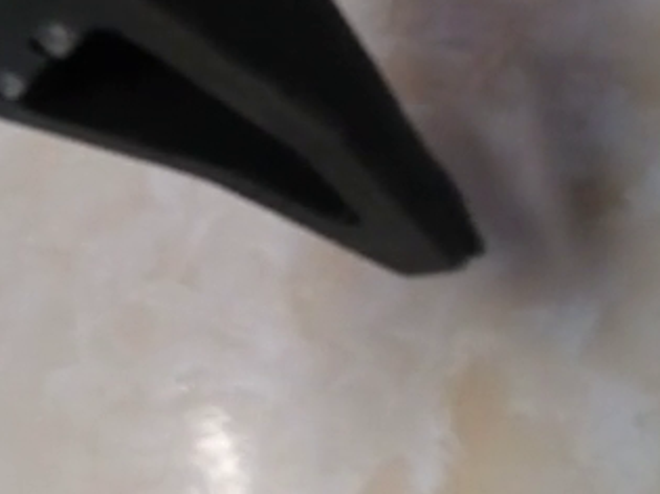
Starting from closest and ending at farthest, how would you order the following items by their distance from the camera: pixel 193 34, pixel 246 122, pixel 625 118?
pixel 193 34 < pixel 246 122 < pixel 625 118

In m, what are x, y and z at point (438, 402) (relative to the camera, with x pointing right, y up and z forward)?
(0.018, -0.026, 0.178)

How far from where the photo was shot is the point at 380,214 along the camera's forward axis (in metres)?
0.14

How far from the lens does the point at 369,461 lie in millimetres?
176

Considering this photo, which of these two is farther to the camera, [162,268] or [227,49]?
[162,268]

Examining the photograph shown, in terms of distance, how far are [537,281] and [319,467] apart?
0.05 metres

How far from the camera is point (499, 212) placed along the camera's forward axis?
19.5cm

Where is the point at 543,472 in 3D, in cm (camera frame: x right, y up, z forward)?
(3.4, -3.5, 16.6)

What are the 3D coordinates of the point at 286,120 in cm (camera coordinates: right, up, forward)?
(-0.5, 1.5, 12.2)

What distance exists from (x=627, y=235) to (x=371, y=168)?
0.240 feet

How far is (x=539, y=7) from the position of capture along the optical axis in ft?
0.72

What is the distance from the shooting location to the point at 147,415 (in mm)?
194

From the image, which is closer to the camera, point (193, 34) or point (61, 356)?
point (193, 34)

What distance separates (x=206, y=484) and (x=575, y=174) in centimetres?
8.6

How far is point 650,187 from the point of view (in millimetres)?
188

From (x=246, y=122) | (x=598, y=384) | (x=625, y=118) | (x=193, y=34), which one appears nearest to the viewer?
(x=193, y=34)

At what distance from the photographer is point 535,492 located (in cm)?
16.5

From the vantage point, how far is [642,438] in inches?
6.47

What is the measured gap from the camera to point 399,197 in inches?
5.24

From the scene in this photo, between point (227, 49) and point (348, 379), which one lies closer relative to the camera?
point (227, 49)

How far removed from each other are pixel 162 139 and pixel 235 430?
6.3 centimetres

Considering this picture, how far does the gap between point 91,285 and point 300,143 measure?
0.330 feet

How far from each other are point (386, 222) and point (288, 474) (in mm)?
59
